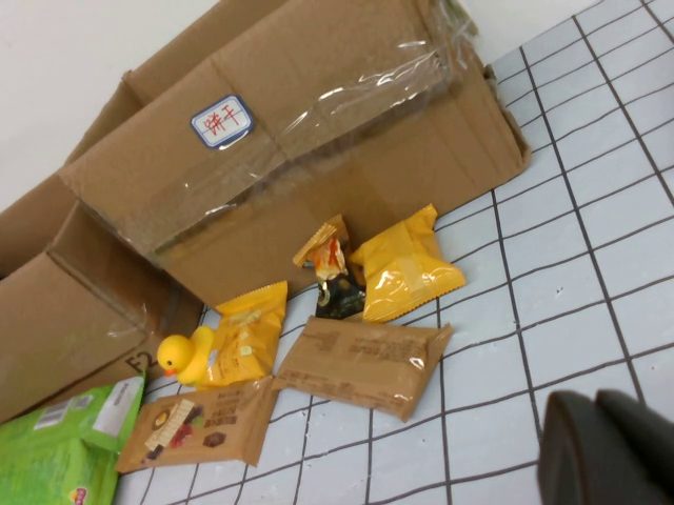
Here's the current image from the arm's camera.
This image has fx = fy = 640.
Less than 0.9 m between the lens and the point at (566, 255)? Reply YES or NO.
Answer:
YES
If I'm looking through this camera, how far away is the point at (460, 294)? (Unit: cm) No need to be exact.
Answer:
I'd estimate 41 cm.
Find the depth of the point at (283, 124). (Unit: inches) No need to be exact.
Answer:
16 in.
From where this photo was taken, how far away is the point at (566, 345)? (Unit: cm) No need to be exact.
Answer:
About 34 cm from the camera.
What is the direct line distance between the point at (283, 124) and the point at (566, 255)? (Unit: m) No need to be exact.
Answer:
I'd say 0.19 m.
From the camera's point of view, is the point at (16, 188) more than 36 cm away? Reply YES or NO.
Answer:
YES
